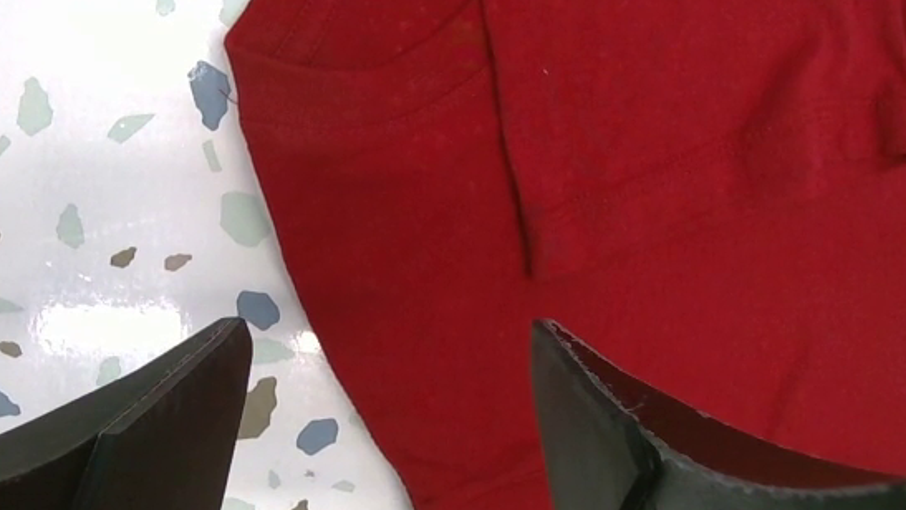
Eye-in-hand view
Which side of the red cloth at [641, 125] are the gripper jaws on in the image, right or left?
Left.
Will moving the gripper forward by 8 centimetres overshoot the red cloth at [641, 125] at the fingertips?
No.
